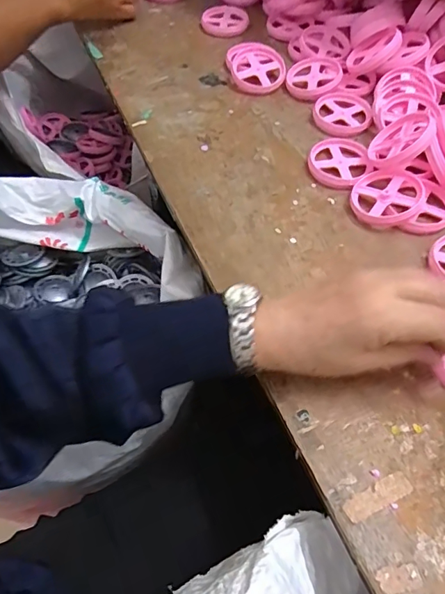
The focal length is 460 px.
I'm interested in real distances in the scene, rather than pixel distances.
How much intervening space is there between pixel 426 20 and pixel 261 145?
255mm

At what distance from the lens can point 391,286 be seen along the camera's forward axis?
28.3cm

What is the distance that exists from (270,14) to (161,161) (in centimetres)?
33.3

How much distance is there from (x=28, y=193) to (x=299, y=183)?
0.366 meters

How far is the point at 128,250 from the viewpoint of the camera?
611mm

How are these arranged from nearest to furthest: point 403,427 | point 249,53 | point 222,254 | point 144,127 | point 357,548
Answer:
point 357,548 → point 403,427 → point 222,254 → point 144,127 → point 249,53

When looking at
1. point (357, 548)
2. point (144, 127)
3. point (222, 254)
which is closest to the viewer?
point (357, 548)

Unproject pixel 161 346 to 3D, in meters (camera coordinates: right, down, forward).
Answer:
(-0.040, 0.033, 0.309)

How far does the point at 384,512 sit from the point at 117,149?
742 mm

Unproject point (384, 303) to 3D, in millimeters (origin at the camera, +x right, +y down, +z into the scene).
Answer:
(97, 4, 278)

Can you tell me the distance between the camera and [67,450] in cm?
42.7

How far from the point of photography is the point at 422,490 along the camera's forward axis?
300 millimetres

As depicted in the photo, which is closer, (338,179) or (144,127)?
(338,179)

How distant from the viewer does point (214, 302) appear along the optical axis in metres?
0.322

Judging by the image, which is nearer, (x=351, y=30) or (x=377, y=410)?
(x=377, y=410)

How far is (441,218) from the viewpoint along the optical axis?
434 mm

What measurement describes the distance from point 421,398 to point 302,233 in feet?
0.577

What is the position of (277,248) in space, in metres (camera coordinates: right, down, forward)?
(0.050, -0.043, 0.416)

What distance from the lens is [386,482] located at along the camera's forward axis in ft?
0.994

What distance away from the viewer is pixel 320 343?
288 millimetres

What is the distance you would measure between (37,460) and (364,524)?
229 millimetres

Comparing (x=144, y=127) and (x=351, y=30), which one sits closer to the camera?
(x=144, y=127)

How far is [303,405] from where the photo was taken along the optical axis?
1.086 ft
